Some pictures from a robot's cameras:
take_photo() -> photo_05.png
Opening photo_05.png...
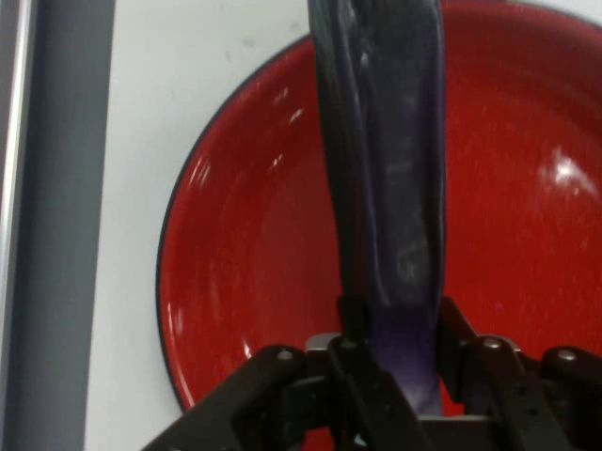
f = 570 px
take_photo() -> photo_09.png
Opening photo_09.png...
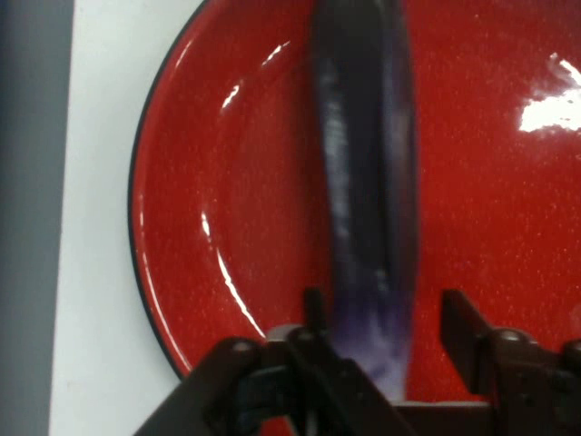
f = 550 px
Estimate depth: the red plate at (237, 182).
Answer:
Approximately 254 millimetres.
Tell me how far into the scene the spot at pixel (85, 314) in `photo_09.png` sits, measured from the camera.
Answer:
269 millimetres from the camera.
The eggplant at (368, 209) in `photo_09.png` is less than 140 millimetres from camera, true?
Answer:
No
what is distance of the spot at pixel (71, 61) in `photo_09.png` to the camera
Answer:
I'd say 285 millimetres.
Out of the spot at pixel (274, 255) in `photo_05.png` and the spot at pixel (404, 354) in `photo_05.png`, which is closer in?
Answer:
The nearer one is the spot at pixel (404, 354) in `photo_05.png`.
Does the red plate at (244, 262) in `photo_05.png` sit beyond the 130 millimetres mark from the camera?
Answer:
Yes
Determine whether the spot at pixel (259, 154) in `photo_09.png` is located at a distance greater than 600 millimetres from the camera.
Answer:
No
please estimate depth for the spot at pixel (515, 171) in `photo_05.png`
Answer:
About 257 millimetres.
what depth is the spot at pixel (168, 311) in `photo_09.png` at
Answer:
It's roughly 233 millimetres from the lens.
